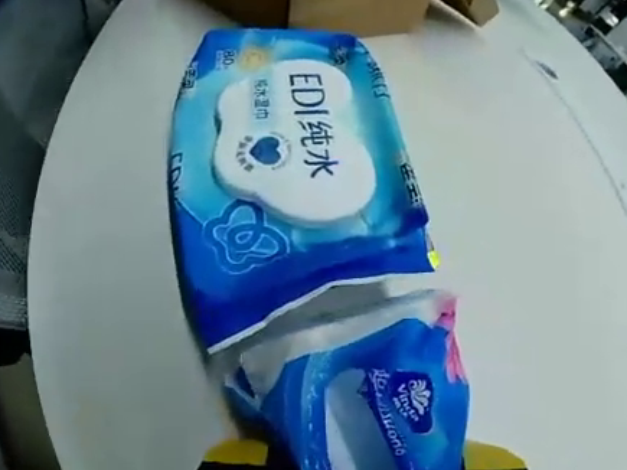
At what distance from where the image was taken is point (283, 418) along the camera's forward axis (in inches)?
2.84

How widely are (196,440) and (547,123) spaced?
0.399 metres

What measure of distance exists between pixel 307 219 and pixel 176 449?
0.392 ft

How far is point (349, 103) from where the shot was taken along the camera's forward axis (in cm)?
15.2

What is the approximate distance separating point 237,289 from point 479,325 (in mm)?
128

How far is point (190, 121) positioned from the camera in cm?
14.0

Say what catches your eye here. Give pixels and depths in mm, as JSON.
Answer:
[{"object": "blue wet-wipe pack", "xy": [284, 201], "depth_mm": 122}, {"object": "blue tissue pack", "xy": [378, 462], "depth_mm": 58}]

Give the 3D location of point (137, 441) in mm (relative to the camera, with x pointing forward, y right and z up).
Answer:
(104, -90, -90)

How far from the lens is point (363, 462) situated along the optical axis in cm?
6.0

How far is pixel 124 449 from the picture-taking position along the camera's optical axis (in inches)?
3.96

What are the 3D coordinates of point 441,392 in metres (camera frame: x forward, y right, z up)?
(0.066, 0.033, -0.040)

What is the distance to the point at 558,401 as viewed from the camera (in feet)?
0.424

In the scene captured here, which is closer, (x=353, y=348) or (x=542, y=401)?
(x=353, y=348)

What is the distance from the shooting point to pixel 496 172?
0.195 m

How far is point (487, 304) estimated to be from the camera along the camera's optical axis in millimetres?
151

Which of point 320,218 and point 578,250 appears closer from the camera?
point 320,218

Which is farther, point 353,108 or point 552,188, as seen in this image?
point 552,188

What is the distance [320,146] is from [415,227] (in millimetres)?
56
